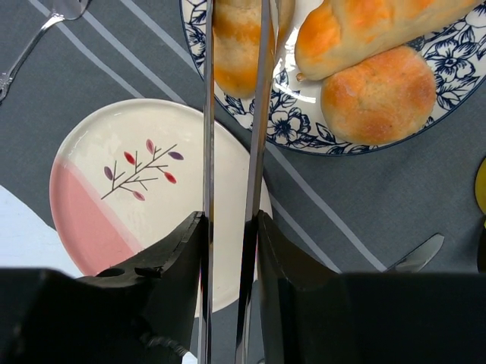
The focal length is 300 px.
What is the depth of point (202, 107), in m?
0.239
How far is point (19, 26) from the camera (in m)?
0.245
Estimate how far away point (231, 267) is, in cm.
27.5
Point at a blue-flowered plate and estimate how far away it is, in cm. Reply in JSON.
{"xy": [304, 133], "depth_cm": 22.3}
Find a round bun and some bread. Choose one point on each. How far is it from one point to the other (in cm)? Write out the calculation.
Round bun: at (380, 94), depth ≈ 18.0 cm
Bread: at (232, 68), depth ≈ 18.9 cm
Gap across the image ≈ 9.2 cm
Depth gap = 18.9 − 18.0 = 0.9 cm
Distance = √(gap across the image² + depth gap²) = √(9.2² + 0.9²) = 9.2 cm
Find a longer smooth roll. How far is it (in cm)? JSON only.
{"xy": [371, 26], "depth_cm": 15.8}
